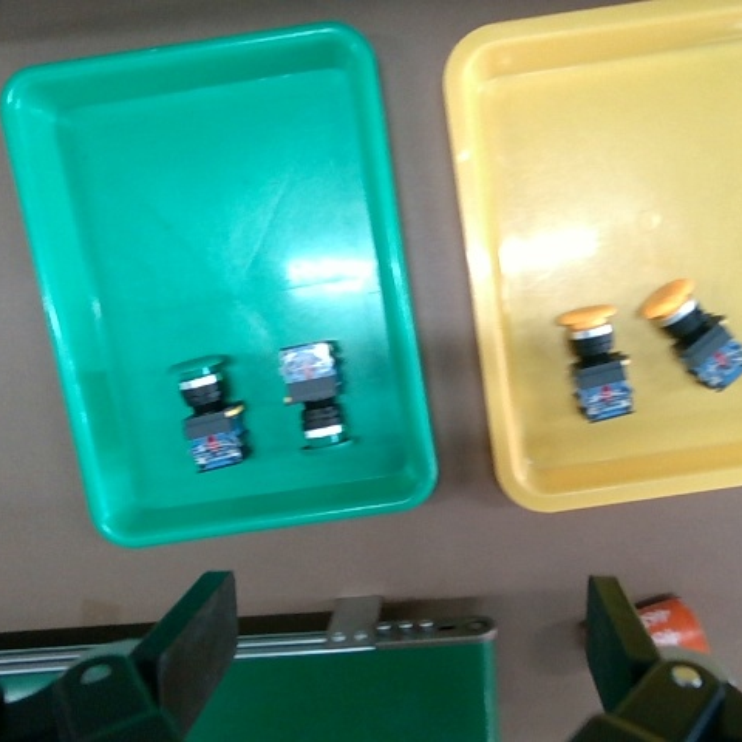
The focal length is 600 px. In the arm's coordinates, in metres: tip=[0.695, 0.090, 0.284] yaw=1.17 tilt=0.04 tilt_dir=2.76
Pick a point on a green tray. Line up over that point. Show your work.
Green tray: pixel (206, 186)
Spot straight below the gripper: (439, 423)
Error right in the picture ≈ -0.165 m
Error up in the picture ≈ 0.174 m
Picture right, in the arm's axes = (cos(yaw), sin(yaw)) = (cos(1.17), sin(1.17)) = (0.390, 0.921)
Picture up, in the arm's axes = (-sin(yaw), cos(yaw)) = (-0.921, 0.390)
Move = error right × picture right + error up × picture up = -0.165 × (0.390, 0.921) + 0.174 × (-0.921, 0.390) = (-0.225, -0.084) m
Goal = tip + move = (0.695, 0.090) + (-0.225, -0.084) = (0.470, 0.006) m
Length of the move = √((-0.225)² + (-0.084)²) = 0.240 m
Lined up to begin with (within 0.02 m)? 0.240 ≥ 0.02, so no
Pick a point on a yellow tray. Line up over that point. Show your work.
Yellow tray: pixel (668, 170)
Spot straight below the gripper: (439, 423)
Error right in the picture ≈ 0.166 m
Error up in the picture ≈ 0.181 m
Picture right, in the arm's axes = (cos(yaw), sin(yaw)) = (cos(1.17), sin(1.17)) = (0.390, 0.921)
Picture up, in the arm's axes = (-sin(yaw), cos(yaw)) = (-0.921, 0.390)
Move = error right × picture right + error up × picture up = 0.166 × (0.390, 0.921) + 0.181 × (-0.921, 0.390) = (-0.102, 0.223) m
Goal = tip + move = (0.695, 0.090) + (-0.102, 0.223) = (0.593, 0.313) m
Length of the move = √((-0.102)² + 0.223²) = 0.245 m
Lined up to begin with (within 0.02 m)? 0.245 ≥ 0.02, so no
